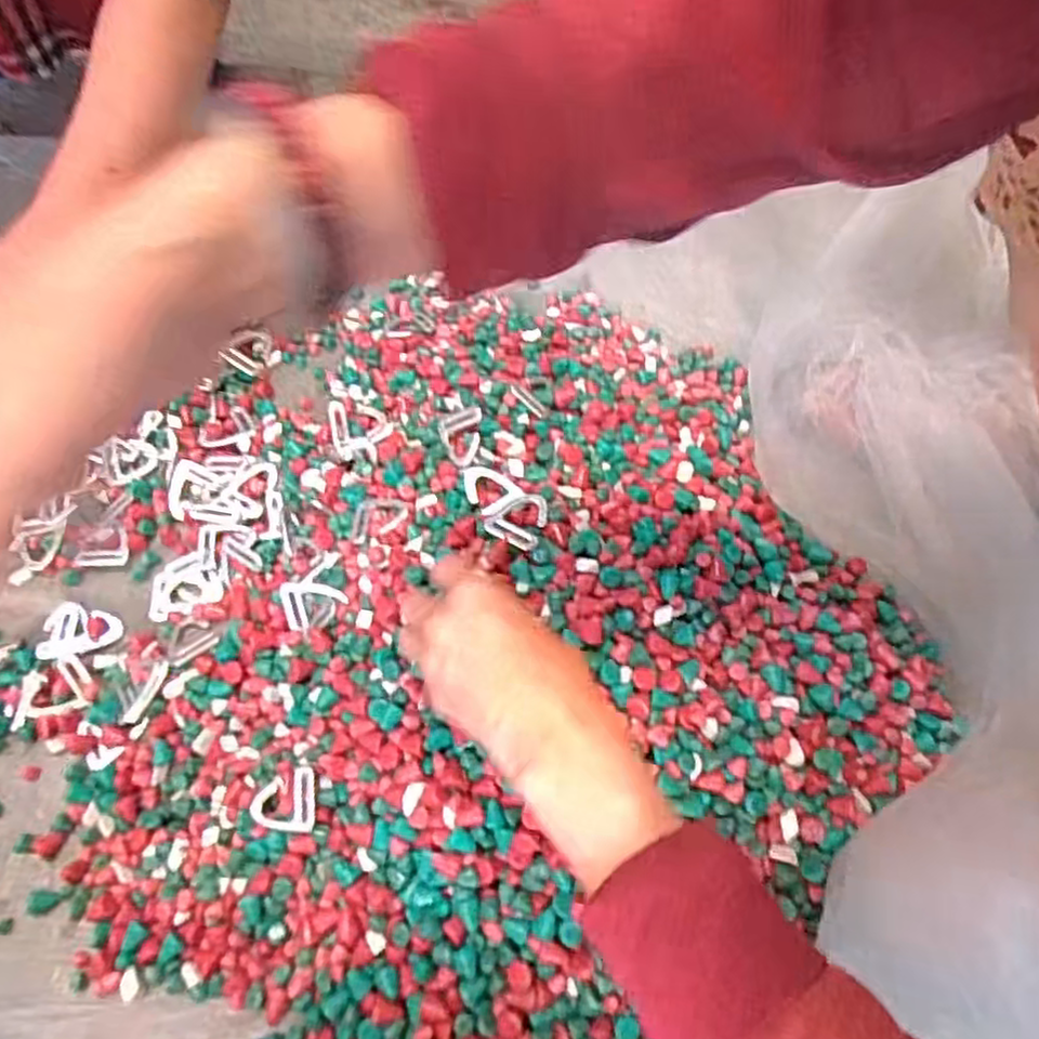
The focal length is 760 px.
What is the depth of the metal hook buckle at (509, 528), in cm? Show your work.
Edge pixels: (483, 521), (547, 521)
True span: about 4.1 cm
Span in pixels = 547 - 483 = 64 px
Depth = focal length * true span / span in pixels = 760 * 4.1 / 64 = 48.7 cm
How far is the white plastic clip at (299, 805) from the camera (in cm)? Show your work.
Edge pixels: (300, 766), (300, 834)
True span: about 4.0 cm
Span in pixels = 834 - 766 = 68 px
Depth = focal length * true span / span in pixels = 760 * 4.0 / 68 = 44.7 cm
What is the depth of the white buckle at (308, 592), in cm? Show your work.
Edge pixels: (280, 601), (340, 557)
True span: about 5.0 cm
Span in pixels = sqrt((340 - 280)^2 + (601 - 557)^2) = 74 px
Depth = focal length * true span / span in pixels = 760 * 5.0 / 74 = 51.4 cm
